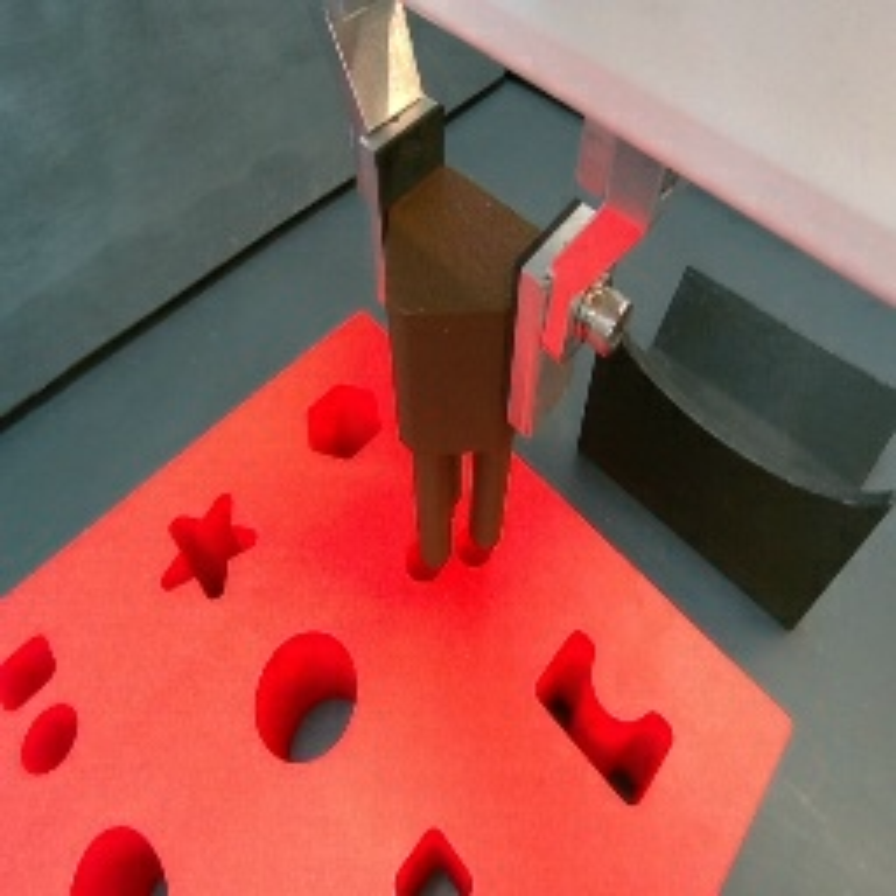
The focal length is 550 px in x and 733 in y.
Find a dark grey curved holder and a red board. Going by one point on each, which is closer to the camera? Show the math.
Dark grey curved holder: at (771, 435), depth: about 29.4 cm
Red board: at (148, 719), depth: about 18.6 cm
Comparison: 18.6 < 29.4
Answer: red board
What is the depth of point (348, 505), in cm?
22.7
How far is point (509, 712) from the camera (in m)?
0.184
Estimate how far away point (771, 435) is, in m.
0.294
